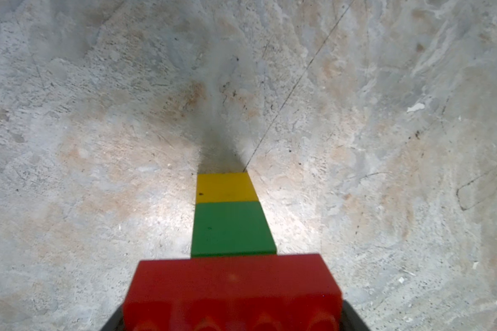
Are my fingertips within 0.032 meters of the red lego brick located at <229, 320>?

yep

